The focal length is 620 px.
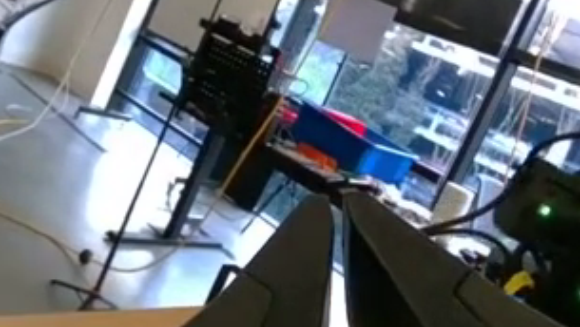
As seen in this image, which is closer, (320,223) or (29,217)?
(320,223)

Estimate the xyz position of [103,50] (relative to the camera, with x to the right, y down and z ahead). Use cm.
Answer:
(-143.1, -87.0, 462.7)

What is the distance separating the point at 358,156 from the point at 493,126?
1181 millimetres

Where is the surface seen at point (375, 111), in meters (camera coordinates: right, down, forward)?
(0.525, -0.329, 3.810)

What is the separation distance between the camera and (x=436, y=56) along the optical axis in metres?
3.64

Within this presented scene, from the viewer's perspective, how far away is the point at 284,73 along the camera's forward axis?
265.3cm

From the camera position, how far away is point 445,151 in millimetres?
3602

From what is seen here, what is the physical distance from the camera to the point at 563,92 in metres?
3.31

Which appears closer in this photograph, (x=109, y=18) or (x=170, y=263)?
(x=170, y=263)

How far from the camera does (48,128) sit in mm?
4199

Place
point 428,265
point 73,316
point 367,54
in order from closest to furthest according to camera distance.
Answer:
point 428,265 < point 73,316 < point 367,54

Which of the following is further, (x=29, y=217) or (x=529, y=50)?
(x=529, y=50)

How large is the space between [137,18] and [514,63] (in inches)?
108.70

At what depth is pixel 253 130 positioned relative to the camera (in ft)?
8.48

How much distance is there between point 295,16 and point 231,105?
5.265ft

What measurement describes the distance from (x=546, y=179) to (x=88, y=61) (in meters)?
4.47

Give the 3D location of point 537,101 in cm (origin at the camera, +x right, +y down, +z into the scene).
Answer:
(134.6, -34.2, 337.2)

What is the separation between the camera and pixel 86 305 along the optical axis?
7.835ft

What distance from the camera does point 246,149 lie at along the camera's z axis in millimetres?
2615

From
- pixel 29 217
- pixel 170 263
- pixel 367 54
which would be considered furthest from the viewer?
pixel 367 54

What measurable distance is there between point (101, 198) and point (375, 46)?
70.56 inches

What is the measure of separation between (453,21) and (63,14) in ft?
9.08

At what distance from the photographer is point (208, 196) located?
373.7 cm
